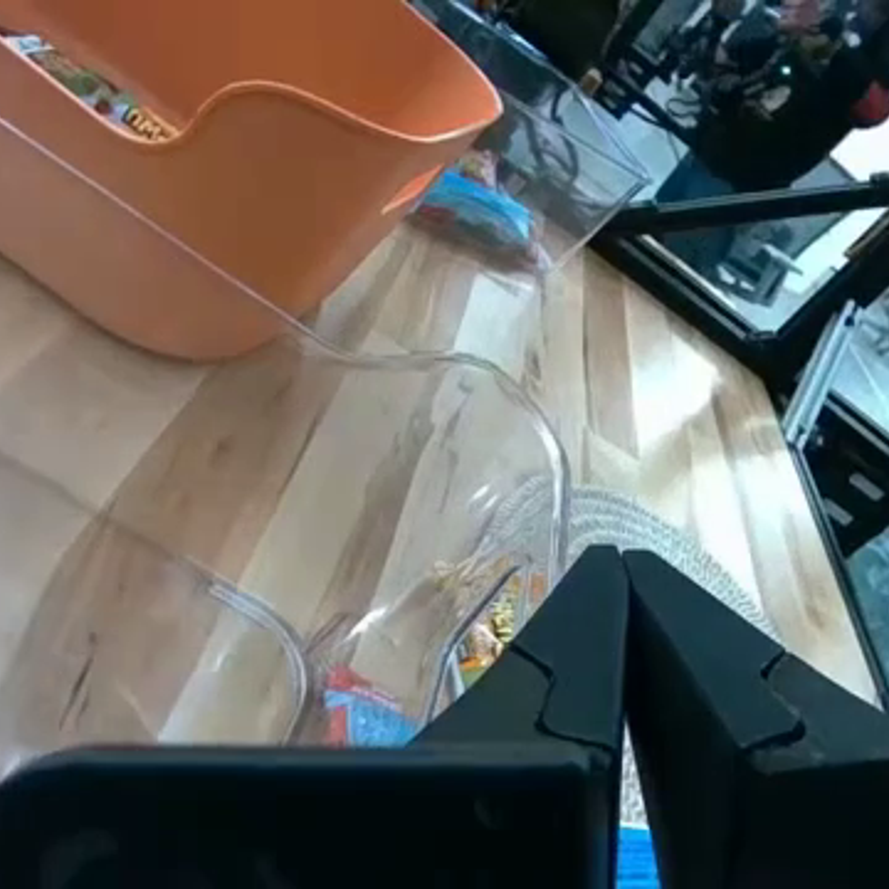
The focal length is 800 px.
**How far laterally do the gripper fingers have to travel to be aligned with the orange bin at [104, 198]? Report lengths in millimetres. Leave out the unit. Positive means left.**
+144

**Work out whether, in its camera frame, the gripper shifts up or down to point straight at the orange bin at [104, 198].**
up

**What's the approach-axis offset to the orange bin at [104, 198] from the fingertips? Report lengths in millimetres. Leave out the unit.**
147

